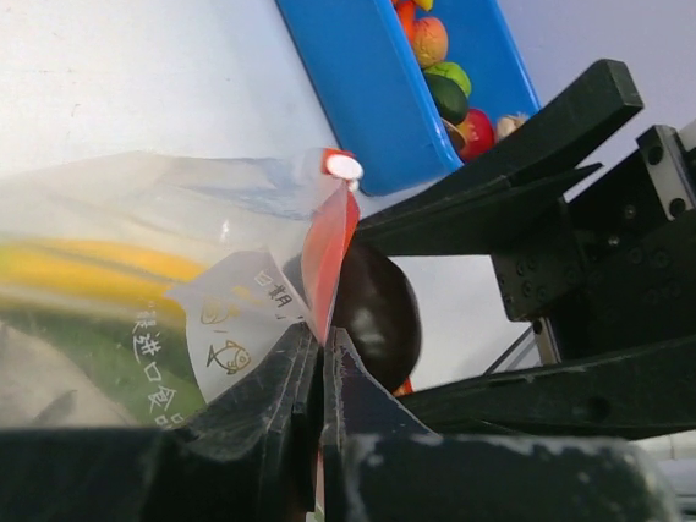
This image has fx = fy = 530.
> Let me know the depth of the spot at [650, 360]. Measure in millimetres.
About 152 millimetres.
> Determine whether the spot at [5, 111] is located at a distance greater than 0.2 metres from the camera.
yes
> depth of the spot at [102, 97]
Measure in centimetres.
The camera is 38.0 centimetres from the spot at [102, 97].
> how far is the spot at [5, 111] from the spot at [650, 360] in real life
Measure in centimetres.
About 36.8 centimetres apart.
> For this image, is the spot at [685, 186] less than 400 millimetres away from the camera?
yes
